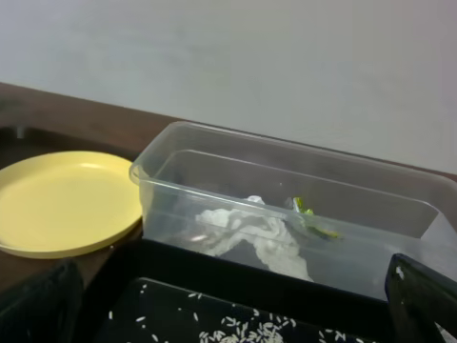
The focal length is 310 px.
| the black tray at (180,272) horizontal offset from tool tip | 43 mm to the left. |
| required lateral move for the yellow plate at (53,208) | Left. |
| end effector to the yellow plate at (53,208) axial | 223 mm. |
